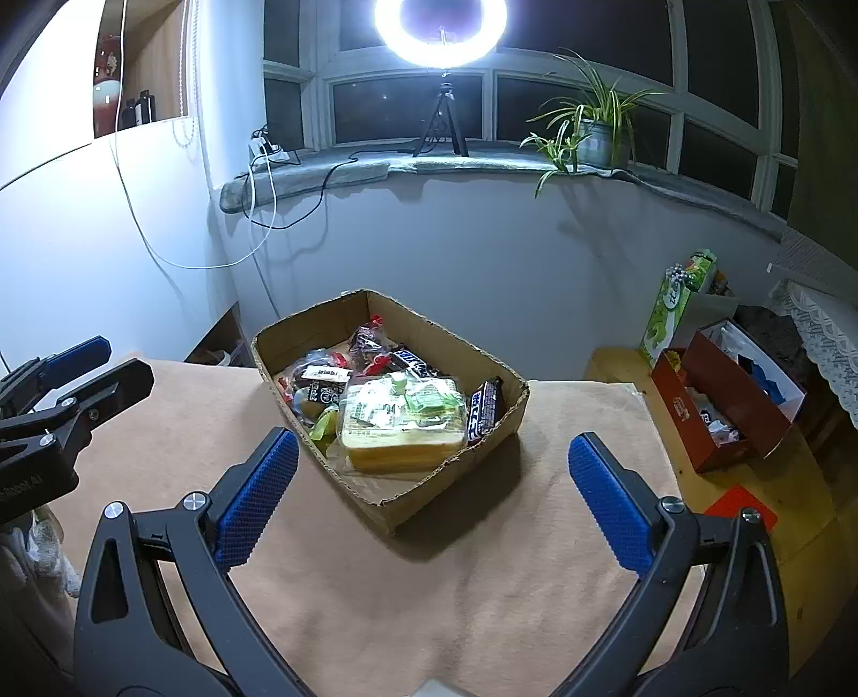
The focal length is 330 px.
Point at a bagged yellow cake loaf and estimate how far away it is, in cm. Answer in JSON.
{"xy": [397, 420], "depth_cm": 27.3}
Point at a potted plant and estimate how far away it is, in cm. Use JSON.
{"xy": [603, 134], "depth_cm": 48.2}
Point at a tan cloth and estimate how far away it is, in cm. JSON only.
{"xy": [493, 591], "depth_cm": 18.5}
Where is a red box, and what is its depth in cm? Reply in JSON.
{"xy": [713, 373], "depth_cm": 49.6}
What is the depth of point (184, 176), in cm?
51.6
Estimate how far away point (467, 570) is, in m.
0.201
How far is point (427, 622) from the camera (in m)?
0.167
